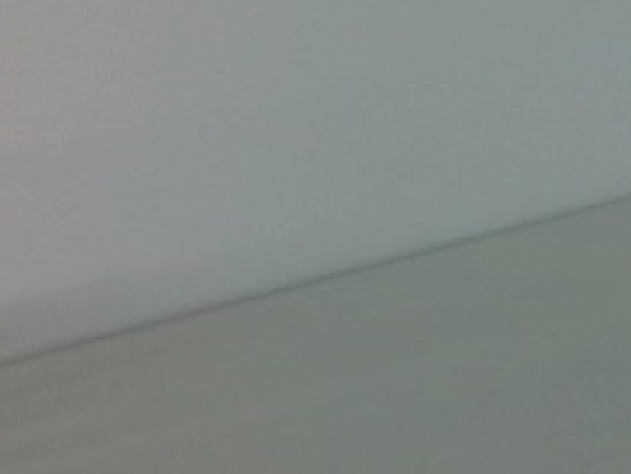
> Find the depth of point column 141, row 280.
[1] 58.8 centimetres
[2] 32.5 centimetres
1
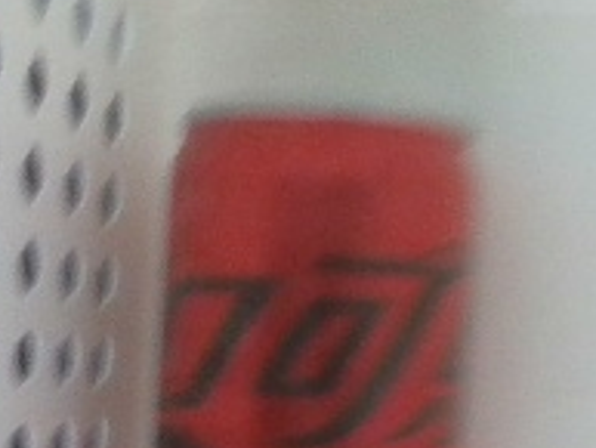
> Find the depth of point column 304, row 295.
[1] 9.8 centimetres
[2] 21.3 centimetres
2
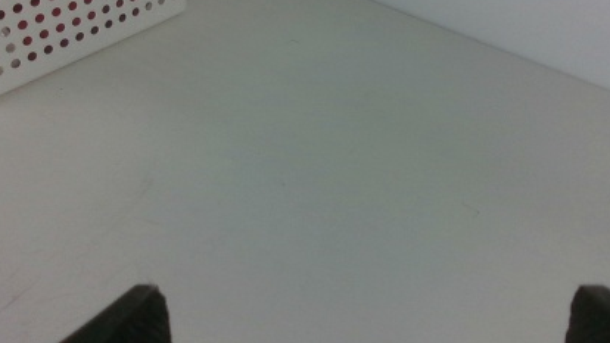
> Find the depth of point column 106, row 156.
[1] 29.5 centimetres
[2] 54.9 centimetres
2
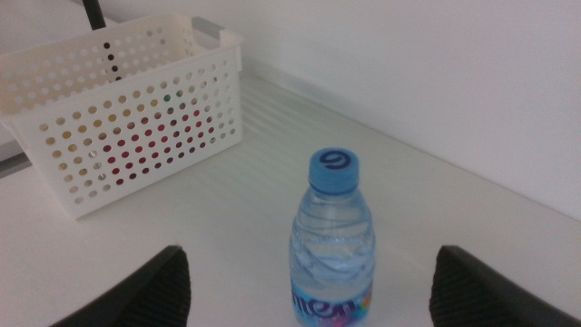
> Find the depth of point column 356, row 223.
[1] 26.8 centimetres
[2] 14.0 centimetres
1
